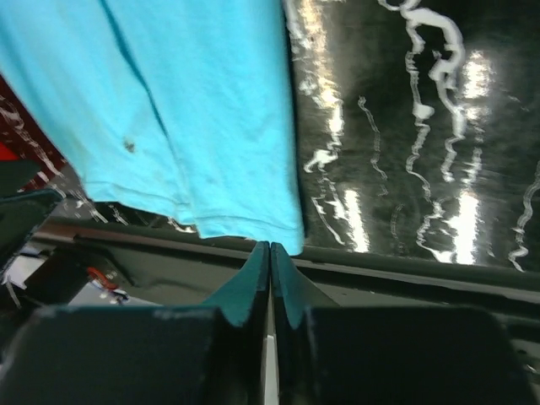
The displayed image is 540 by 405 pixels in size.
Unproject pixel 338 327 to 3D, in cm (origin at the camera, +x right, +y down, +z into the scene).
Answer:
(0.7, 1.3, 3.6)

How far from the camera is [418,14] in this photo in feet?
0.400

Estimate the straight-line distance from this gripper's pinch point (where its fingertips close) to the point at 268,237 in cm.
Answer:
9.0

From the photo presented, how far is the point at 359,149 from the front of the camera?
0.562 ft

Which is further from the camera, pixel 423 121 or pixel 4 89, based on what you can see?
pixel 4 89

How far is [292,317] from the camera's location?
0.230 ft

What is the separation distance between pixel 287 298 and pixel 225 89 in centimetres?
12.8

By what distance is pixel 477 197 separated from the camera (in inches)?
6.40

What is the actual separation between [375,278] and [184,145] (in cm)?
16.6

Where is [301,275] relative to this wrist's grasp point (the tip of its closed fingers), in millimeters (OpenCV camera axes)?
(11, 2, -47)

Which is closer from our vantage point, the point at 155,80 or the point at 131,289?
the point at 155,80

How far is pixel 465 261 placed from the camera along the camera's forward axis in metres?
0.193

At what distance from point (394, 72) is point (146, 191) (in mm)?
208

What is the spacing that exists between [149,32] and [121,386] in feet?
0.594

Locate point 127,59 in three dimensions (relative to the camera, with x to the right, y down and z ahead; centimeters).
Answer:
(-8.4, -8.4, 18.8)

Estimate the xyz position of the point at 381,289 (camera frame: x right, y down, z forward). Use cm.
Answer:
(8.1, 6.3, 24.6)

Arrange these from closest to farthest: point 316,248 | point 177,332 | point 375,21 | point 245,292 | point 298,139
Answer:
point 177,332 → point 245,292 → point 375,21 → point 298,139 → point 316,248

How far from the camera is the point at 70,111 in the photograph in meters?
0.246

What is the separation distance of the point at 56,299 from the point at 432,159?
47.1 centimetres

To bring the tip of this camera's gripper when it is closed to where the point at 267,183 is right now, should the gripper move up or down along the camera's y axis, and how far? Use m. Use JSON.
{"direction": "up", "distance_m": 0.034}

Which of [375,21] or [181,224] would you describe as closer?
[375,21]

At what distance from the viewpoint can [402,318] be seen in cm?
3.3

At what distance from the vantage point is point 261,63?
155mm

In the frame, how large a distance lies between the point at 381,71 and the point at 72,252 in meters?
0.462

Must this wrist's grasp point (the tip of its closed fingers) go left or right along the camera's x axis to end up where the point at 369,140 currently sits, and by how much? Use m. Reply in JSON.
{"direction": "right", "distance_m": 0.050}

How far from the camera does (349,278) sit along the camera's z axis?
0.841 ft

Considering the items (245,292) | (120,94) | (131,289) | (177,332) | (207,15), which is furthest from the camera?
(131,289)
